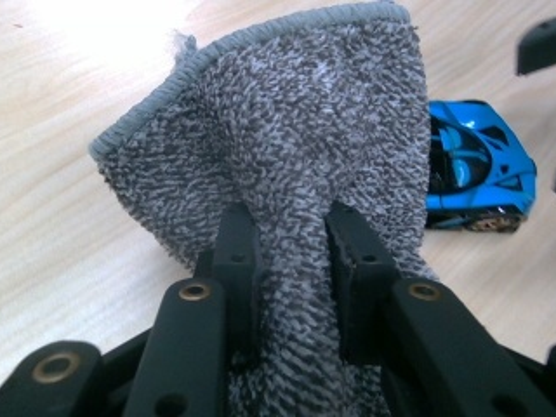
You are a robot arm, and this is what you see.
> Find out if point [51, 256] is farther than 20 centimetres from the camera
No
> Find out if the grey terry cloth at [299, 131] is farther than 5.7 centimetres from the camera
Yes
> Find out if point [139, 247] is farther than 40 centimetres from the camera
No
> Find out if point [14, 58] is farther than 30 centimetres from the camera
No
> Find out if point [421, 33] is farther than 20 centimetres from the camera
Yes
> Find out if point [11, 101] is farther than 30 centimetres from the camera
No
